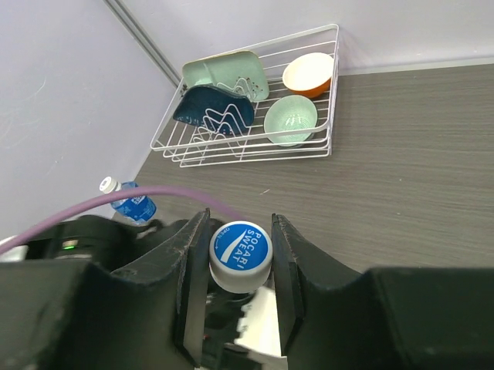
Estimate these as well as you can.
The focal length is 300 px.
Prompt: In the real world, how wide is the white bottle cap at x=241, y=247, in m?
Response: 0.026 meters

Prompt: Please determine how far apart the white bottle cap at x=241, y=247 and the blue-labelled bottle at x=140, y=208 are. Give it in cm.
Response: 47.4 centimeters

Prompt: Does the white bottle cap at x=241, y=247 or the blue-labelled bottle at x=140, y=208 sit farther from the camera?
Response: the blue-labelled bottle

